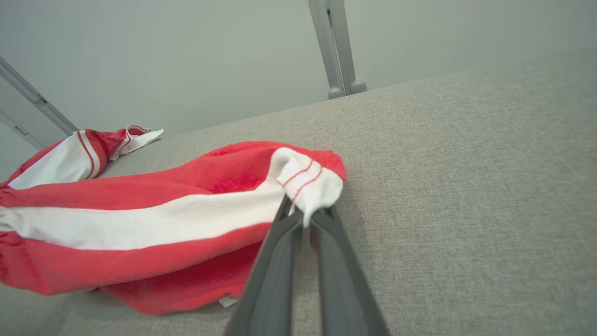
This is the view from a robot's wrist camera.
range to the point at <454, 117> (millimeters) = 226
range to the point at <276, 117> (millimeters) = 359
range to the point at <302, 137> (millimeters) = 278
